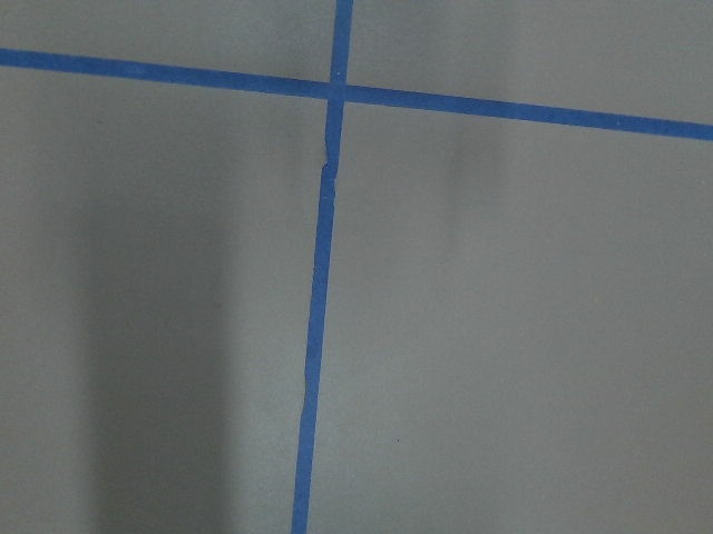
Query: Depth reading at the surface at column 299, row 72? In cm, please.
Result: Approximately 31.4cm.
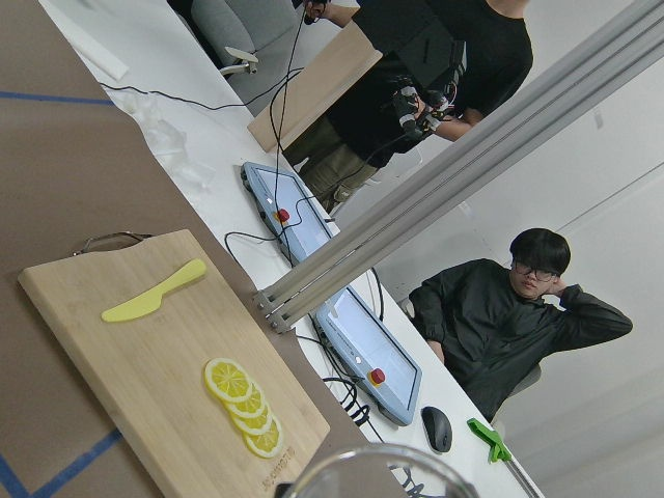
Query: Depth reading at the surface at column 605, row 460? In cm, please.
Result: Approximately 219.2cm.
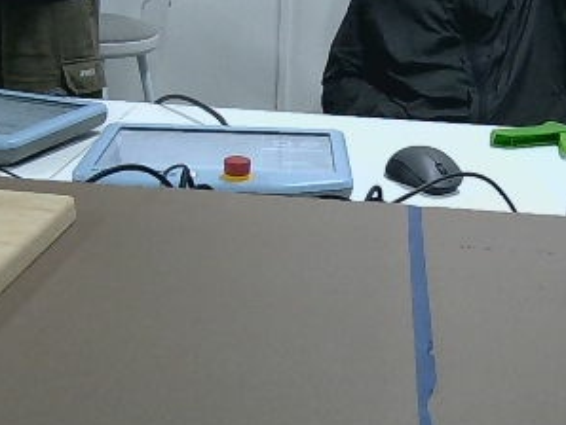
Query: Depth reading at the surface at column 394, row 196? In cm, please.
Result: Approximately 99.6cm.
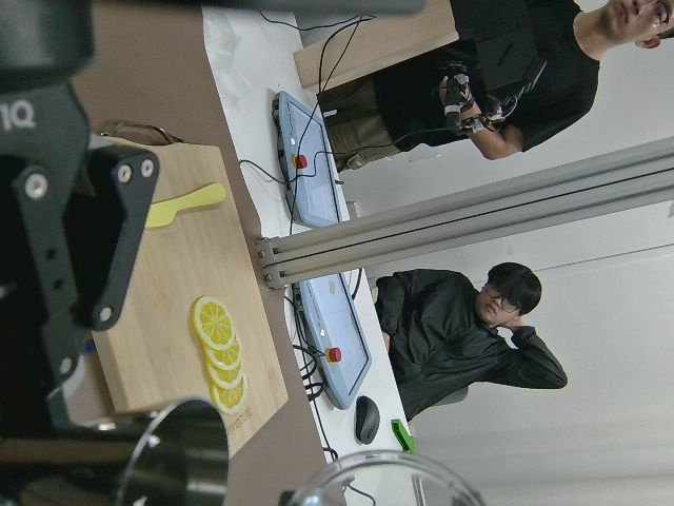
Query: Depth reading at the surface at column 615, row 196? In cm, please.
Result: Approximately 50.6cm.
